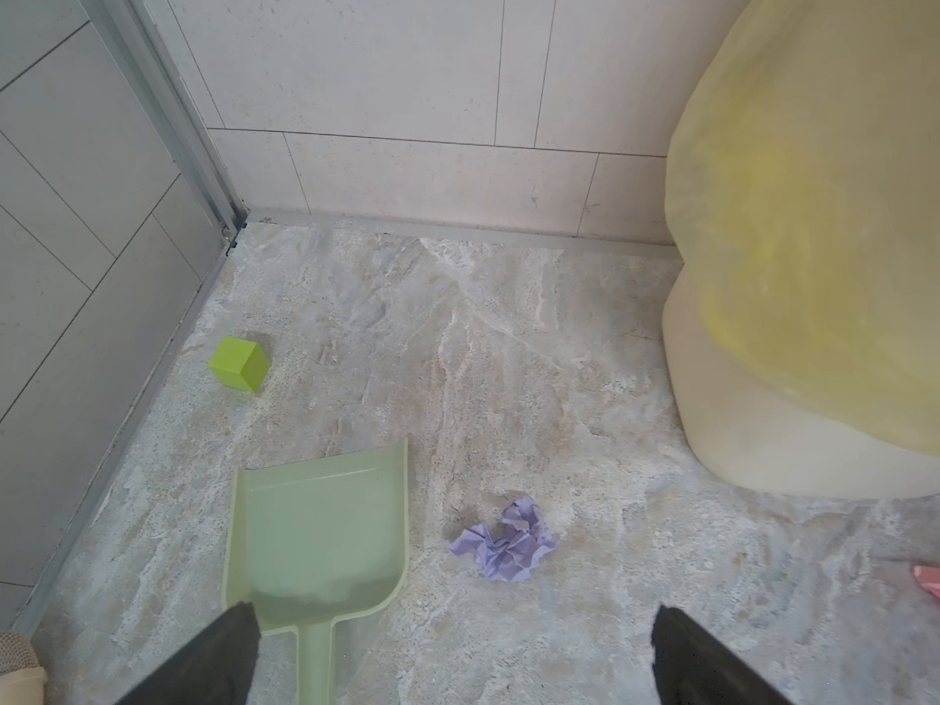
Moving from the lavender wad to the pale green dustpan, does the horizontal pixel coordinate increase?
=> No
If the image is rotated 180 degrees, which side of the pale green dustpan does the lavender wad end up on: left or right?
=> Left
